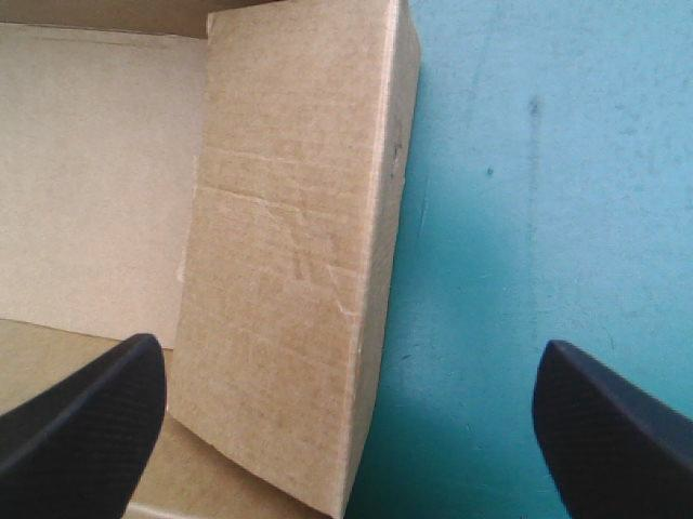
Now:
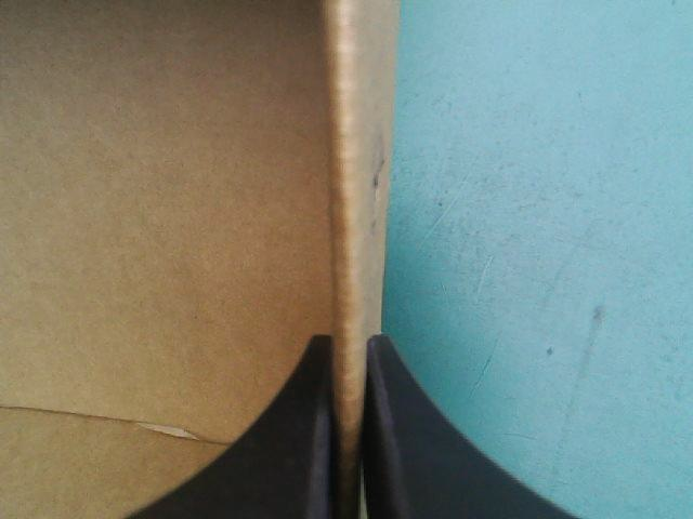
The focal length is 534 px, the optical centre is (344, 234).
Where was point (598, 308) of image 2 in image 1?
[533, 100]
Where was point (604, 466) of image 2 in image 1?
[586, 279]
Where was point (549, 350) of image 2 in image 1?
[489, 170]
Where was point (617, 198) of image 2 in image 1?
out of view
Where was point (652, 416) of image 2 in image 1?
[627, 205]
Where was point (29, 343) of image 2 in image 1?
out of view
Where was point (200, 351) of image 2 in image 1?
out of view
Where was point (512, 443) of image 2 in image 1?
[476, 289]
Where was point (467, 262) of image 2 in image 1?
hidden
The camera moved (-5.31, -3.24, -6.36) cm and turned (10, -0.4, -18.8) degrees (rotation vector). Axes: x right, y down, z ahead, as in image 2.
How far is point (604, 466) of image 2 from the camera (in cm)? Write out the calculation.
Match in image 1: (586, 279)
Lens distortion: small
Corrected for the turn = (586, 279) rotated by (-10, 0.4, 18.8) degrees = (557, 455)
Disparity in x = 557 − 604 = -47 px
Pixels from centre = 557 − 344 = 213 px
Depth = (focal length × move right − pixels from centre × move ahead) ÷ disparity = (534 × (-5.31) − 213 × (-6.36)) ÷ (-47) = (-2835.54 − (-1354.68)) ÷ (-47) = -1480.86 ÷ (-47) = 31.5 cm
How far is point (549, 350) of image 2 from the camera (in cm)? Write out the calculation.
Match in image 1: (489, 170)
Lens distortion: small
Corrected for the turn = (489, 170) rotated by (-10, 0.4, 18.8) degrees = (491, 313)
Disparity in x = 491 − 549 = -58 px
Pixels from centre = 491 − 344 = 147 px
Depth = (focal length × move right − pixels from centre × move ahead) ÷ disparity = (534 × (-5.31) − 147 × (-6.36)) ÷ (-58) = (-2835.54 − (-934.92)) ÷ (-58) = -1900.62 ÷ (-58) = 32.8 cm
